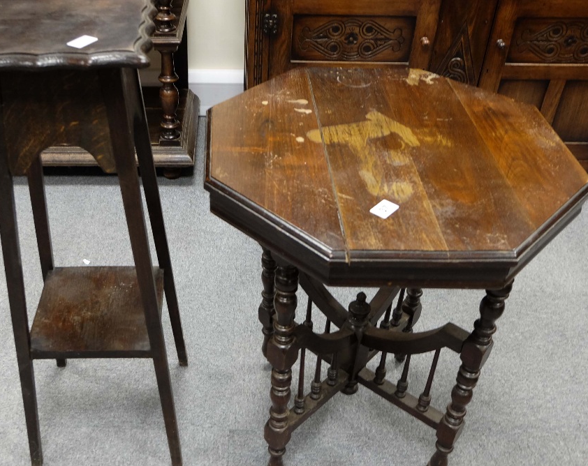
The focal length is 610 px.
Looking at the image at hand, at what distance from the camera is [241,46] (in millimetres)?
3013

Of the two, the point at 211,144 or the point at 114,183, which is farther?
the point at 114,183

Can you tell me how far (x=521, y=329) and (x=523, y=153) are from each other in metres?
0.91

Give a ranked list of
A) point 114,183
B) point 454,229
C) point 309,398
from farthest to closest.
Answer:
point 114,183 → point 309,398 → point 454,229

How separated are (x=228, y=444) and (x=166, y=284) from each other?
1.56 feet

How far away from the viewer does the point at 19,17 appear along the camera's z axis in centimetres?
117

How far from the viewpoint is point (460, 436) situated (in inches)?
67.9

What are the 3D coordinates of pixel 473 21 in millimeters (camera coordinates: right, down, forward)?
(667, -790, 2303)

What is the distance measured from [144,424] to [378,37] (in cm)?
161

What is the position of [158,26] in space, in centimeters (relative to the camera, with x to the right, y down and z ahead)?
(-52, -79, 233)

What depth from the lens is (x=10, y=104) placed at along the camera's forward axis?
3.53 ft

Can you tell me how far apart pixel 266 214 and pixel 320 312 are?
3.46ft

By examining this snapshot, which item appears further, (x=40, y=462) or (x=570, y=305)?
(x=570, y=305)

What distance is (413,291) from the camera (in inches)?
70.9

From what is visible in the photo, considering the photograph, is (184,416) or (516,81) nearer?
(184,416)

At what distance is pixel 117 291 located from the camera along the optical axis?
5.24 ft

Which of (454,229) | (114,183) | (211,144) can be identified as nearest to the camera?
(454,229)

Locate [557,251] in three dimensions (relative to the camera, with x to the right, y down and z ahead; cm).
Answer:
(105, 7, 245)

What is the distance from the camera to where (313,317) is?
211 cm

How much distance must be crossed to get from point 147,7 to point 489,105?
0.87 metres

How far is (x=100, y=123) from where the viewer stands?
1113mm

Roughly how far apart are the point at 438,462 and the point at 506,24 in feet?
5.31

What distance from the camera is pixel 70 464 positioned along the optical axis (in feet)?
5.19
